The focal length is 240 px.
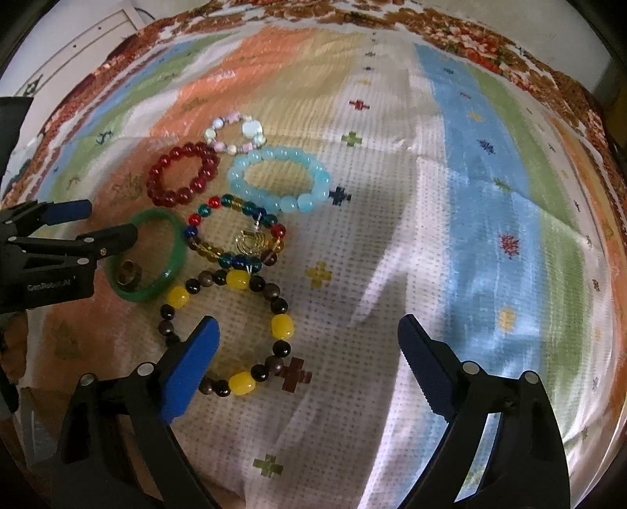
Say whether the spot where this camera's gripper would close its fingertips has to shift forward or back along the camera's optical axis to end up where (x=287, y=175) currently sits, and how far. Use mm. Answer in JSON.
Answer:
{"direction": "forward", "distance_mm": 35}

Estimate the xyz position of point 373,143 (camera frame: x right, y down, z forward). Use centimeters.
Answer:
(4.9, -9.2, 17.5)

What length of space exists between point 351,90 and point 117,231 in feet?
0.82

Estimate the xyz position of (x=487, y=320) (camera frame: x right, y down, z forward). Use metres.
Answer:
(0.115, 0.042, 0.124)

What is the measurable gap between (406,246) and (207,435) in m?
0.17

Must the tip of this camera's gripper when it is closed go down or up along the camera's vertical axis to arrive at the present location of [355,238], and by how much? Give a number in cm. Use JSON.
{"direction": "up", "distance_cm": 4.8}

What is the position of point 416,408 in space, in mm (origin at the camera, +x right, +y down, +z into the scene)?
(57, 83, 104)

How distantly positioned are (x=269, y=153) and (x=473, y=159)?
0.597 ft

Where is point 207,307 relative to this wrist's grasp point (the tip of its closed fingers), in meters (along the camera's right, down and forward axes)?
(-0.063, -0.007, 0.002)

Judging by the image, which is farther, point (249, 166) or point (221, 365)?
point (249, 166)

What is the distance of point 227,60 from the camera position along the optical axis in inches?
10.54

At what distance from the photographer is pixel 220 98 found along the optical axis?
21.7 cm

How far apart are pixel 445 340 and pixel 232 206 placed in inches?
6.40

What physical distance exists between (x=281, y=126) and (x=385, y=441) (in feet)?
0.78

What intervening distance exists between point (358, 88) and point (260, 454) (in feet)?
1.06

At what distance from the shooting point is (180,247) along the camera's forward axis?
14.4 cm

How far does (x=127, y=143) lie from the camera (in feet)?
0.65

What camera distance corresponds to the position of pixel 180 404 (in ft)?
0.21

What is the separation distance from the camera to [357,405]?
4.14 inches

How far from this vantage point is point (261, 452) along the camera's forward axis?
96mm

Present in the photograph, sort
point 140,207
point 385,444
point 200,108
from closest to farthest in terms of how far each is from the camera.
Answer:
1. point 385,444
2. point 140,207
3. point 200,108

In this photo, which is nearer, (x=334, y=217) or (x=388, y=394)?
(x=388, y=394)

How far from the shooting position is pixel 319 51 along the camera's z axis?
10.55 inches

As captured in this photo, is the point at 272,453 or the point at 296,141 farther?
the point at 296,141

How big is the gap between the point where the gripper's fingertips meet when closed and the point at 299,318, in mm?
9

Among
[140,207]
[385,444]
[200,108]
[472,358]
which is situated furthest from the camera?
[200,108]

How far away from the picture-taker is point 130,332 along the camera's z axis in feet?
0.40
